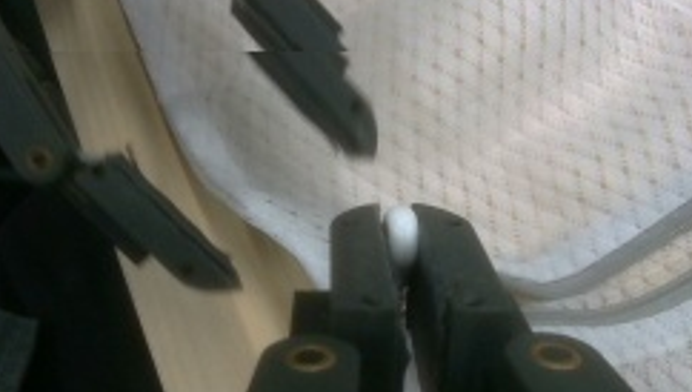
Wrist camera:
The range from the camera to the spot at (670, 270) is 15cm.
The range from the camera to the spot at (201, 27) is 20cm.
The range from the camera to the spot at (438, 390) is 8cm.
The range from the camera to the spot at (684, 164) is 16cm.
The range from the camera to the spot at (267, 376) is 6cm.
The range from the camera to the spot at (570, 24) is 18cm.
